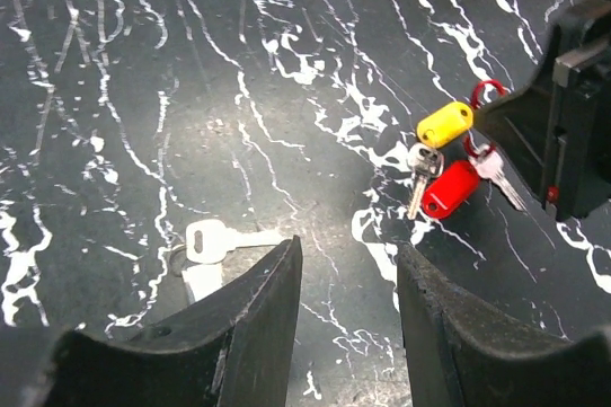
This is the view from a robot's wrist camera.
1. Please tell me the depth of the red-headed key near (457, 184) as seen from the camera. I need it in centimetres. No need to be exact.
29 cm.
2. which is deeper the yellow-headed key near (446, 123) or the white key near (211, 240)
Probably the yellow-headed key.
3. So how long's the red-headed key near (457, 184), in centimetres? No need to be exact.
close to 4 cm
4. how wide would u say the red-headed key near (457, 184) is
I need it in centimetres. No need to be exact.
2 cm
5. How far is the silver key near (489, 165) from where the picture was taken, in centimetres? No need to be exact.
Estimated at 29 cm.
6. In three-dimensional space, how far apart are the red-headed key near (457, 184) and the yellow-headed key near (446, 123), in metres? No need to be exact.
Around 0.05 m, point to point.
